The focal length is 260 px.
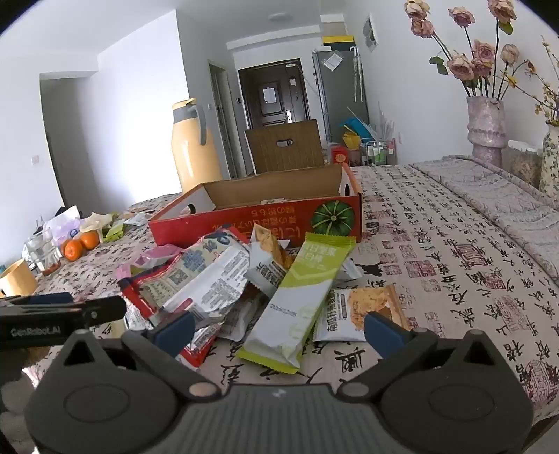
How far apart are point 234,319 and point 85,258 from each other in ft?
1.65

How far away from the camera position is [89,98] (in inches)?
94.62

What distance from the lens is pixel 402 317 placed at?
208 mm

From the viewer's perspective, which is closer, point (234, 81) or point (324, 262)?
point (324, 262)

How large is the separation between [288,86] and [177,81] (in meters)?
2.49

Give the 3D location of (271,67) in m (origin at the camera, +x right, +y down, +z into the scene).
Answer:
(-0.166, -3.438, 3.934)

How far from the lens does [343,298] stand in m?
0.23

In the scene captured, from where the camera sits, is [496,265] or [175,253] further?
[175,253]

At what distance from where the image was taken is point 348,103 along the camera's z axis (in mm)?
2683

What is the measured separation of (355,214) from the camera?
0.33m

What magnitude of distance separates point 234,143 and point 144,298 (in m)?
3.96

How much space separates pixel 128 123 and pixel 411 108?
10.247 feet

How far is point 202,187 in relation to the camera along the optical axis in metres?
0.56

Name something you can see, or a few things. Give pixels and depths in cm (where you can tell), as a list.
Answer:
- pork-floss cake packet [360,311]
- box [266,224]
- long green-and-white bar [300,300]: 21.7 cm

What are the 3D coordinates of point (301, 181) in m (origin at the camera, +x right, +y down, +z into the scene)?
(0.045, -0.151, 0.537)

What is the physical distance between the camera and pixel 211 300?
22.2 centimetres

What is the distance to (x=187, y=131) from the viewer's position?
0.67 m

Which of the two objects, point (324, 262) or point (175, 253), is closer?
point (324, 262)
